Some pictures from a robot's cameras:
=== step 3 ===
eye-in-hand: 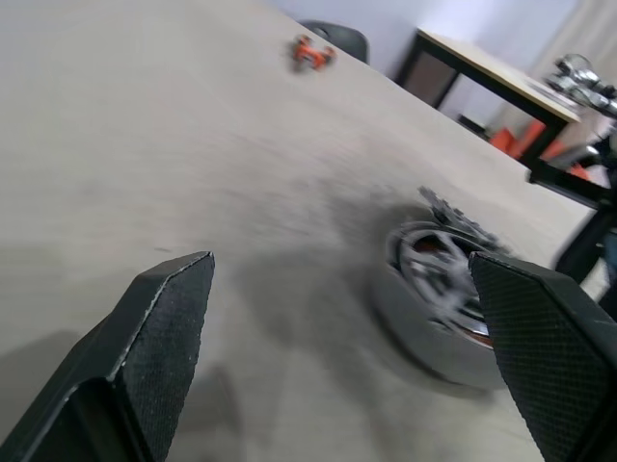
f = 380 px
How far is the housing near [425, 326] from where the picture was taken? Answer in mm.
160 mm.
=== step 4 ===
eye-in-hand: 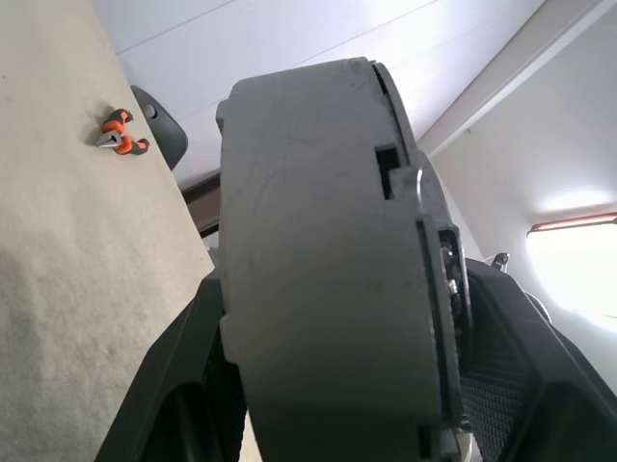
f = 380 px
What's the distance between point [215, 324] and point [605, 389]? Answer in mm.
67 mm.
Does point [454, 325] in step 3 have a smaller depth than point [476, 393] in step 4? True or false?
False.
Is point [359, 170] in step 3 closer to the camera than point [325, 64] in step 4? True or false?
False.
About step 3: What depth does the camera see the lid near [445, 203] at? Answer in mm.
248 mm.
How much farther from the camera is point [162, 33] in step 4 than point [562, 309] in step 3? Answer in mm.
725 mm.
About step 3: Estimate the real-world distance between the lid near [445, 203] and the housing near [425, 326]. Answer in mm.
114 mm.
